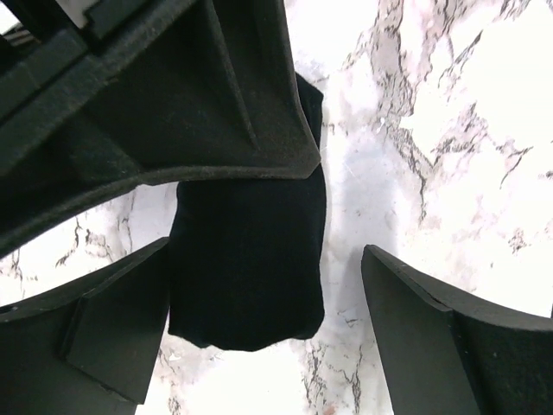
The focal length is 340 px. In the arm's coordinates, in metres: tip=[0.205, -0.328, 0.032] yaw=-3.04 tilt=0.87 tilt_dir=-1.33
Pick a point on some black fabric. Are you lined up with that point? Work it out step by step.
Black fabric: pixel (246, 237)
Spot straight below the gripper: (264, 254)
Gap right in the picture: about 0.000 m
Gap up in the picture: about 0.010 m
Picture right, in the arm's axes = (cos(yaw), sin(yaw)) = (cos(-3.04), sin(-3.04)) = (-0.995, -0.101)
Picture up, in the arm's axes = (-sin(yaw), cos(yaw)) = (0.101, -0.995)
Move = gap right * picture right + gap up * picture up = 0.000 * (-0.995, -0.101) + 0.010 * (0.101, -0.995) = (0.001, -0.010) m
New position = tip + move = (0.205, -0.328) + (0.001, -0.010) = (0.206, -0.338) m
Distance to move = sqrt(0.001^2 + (-0.010)^2) = 0.010 m
Lined up (within 0.02 m)? 0.010 < 0.02, so yes
